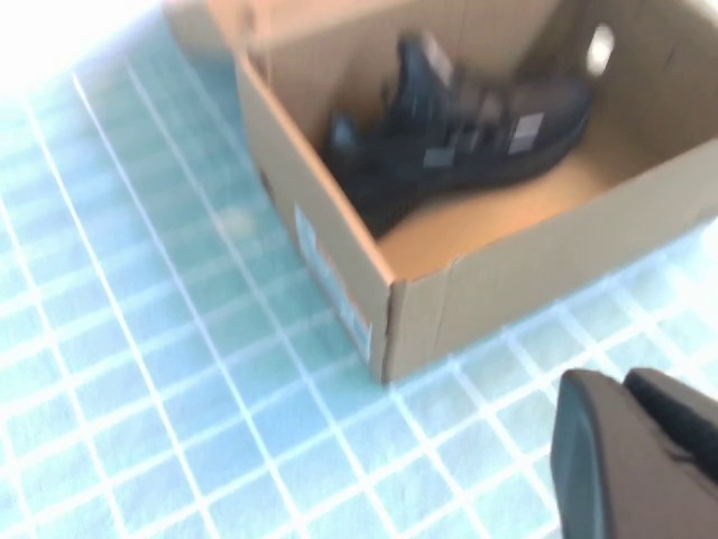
* **point (x=184, y=456) ↔ point (x=311, y=122) distance (metres):** 0.269
* **Distance (point (x=310, y=211), point (x=194, y=352)) (metres):** 0.136
* **camera range to point (x=80, y=207) (metres):** 0.559
* **point (x=184, y=456) observed depth (metres):** 0.443
